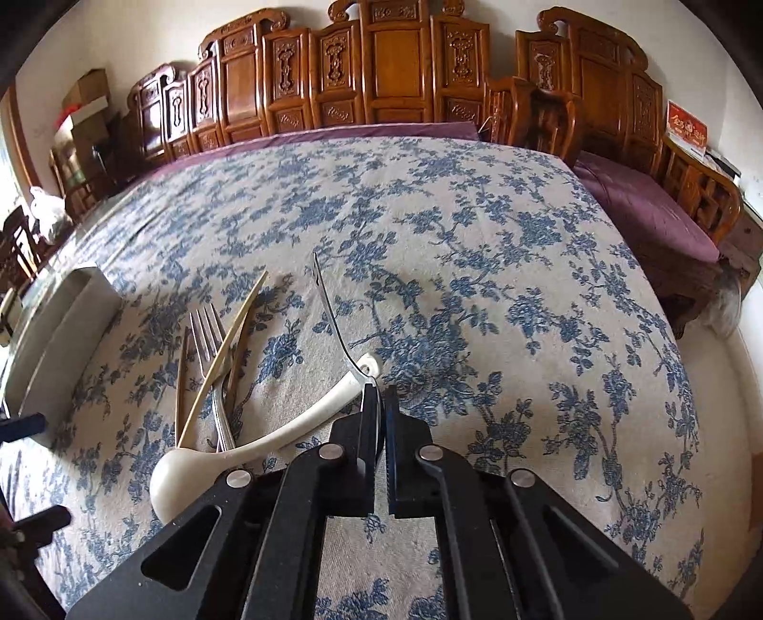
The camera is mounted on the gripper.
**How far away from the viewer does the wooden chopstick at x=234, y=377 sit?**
17.1 cm

